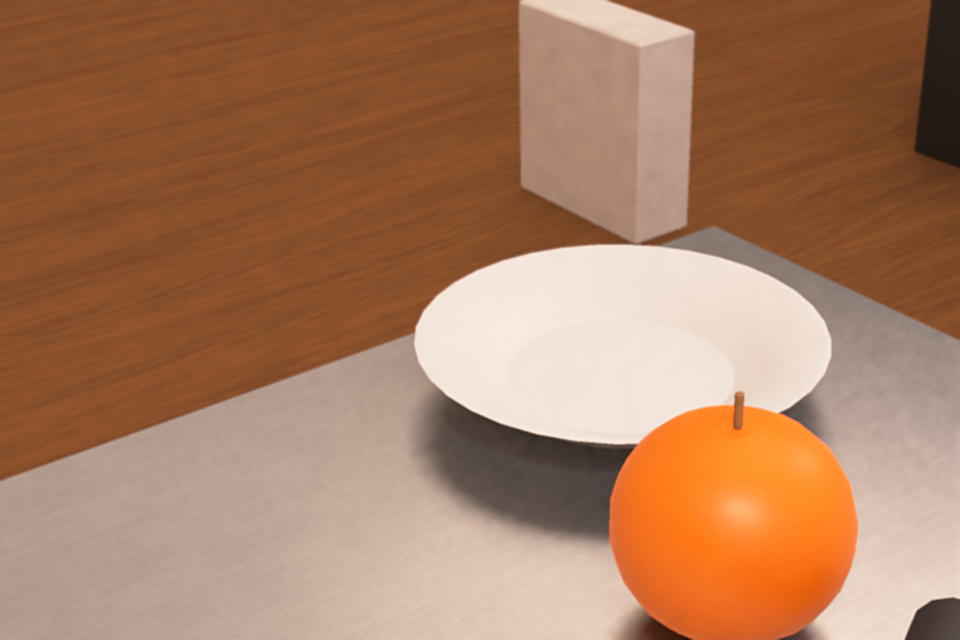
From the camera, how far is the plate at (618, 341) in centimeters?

56.5 cm.

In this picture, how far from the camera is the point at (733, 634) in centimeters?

40.1 cm.

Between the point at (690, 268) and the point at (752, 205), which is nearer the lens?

The point at (690, 268).

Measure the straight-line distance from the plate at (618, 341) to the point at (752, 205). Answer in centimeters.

240.9 cm.

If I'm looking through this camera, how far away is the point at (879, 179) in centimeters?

301.4 cm.

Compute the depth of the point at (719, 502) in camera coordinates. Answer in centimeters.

39.2 cm.

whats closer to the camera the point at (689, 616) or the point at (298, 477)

The point at (689, 616).

